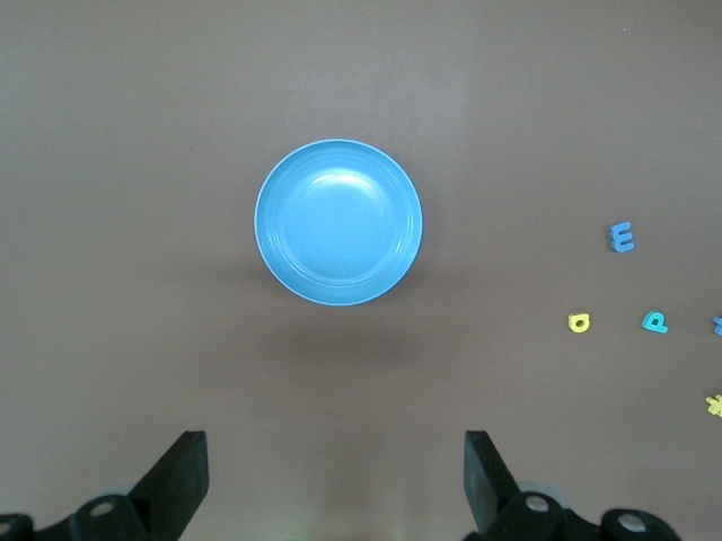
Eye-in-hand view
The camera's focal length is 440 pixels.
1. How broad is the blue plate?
Approximately 19.5 centimetres.
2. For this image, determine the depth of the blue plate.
Approximately 52.7 centimetres.
